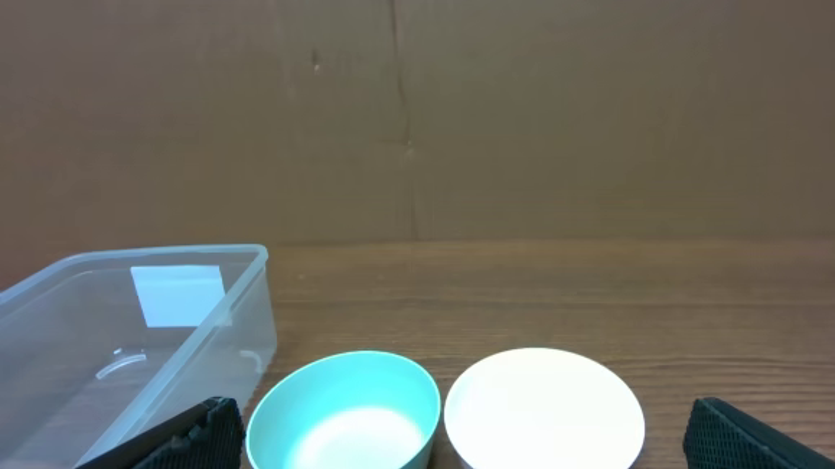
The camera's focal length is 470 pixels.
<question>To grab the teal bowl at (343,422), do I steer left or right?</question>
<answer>left</answer>
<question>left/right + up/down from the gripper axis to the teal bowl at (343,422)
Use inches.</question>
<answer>left by 3.4 / down by 7.4</answer>
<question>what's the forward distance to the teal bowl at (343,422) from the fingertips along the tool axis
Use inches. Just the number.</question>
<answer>7.6</answer>
